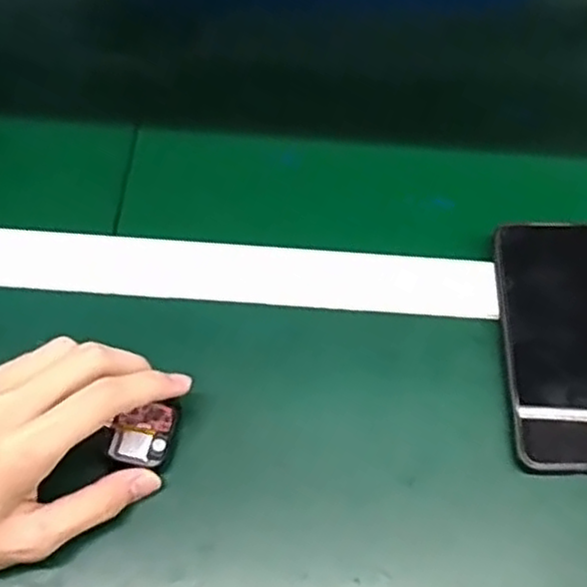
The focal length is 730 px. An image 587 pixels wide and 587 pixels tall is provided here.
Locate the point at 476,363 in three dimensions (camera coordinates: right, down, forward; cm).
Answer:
(11.1, 4.3, 43.3)

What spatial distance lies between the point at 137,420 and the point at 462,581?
0.653 feet

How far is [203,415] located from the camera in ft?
1.399

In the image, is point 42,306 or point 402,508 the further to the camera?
point 42,306

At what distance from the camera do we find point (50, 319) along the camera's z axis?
1.495ft

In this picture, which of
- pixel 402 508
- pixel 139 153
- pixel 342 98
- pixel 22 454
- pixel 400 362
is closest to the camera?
pixel 22 454

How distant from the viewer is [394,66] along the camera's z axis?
3.921ft

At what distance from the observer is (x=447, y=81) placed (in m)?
1.187

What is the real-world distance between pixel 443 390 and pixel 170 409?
159mm

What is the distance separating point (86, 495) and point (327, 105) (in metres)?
1.076

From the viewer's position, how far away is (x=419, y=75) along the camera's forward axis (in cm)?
118.2

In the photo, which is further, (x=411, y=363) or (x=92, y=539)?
(x=411, y=363)

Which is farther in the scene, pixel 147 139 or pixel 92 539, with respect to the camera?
pixel 147 139

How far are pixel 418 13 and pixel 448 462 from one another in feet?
2.995

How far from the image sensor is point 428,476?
39.6cm

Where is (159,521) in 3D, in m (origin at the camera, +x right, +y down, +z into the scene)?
(-0.072, 0.125, 0.396)

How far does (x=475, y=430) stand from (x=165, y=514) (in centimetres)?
18.0

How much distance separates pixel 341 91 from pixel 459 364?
0.971 m

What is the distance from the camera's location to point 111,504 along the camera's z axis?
15.08 inches

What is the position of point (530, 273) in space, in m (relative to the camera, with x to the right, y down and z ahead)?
(0.147, -0.012, 0.446)

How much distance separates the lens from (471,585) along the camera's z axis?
371mm

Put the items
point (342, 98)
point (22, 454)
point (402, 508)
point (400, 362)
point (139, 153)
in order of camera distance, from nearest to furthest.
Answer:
point (22, 454)
point (402, 508)
point (400, 362)
point (139, 153)
point (342, 98)

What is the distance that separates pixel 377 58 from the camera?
48.03 inches
